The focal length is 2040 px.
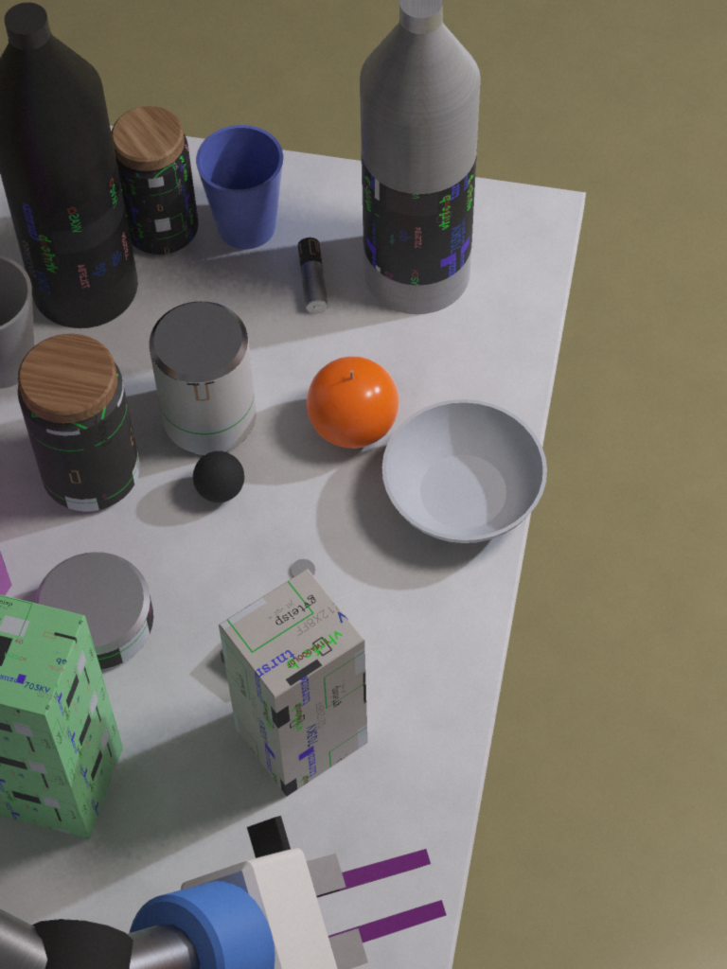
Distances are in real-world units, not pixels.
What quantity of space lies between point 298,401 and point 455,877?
41.2cm

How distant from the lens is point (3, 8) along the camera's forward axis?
2.656m

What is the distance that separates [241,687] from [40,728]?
0.521ft

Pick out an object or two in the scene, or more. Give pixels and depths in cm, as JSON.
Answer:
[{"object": "bottle", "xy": [418, 162], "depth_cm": 149.4}]

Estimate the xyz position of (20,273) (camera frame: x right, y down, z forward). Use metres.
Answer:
(-0.266, -0.163, 1.577)

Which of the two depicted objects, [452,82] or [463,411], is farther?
[463,411]

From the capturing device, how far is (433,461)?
158.1 cm

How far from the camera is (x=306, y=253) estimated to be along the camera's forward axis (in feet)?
5.481

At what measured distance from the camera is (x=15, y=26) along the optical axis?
1408 millimetres

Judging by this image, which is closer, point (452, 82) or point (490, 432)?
point (452, 82)

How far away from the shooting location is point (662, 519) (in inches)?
88.63

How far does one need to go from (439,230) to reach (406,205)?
0.137 feet

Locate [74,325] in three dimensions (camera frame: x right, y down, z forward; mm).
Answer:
(-235, -129, 1653)

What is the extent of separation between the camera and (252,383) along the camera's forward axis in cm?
156.5

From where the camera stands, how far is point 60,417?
1.453 meters

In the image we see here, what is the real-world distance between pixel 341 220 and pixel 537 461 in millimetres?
299

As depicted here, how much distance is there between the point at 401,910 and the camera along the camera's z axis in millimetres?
1403

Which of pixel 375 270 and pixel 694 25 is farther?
pixel 694 25
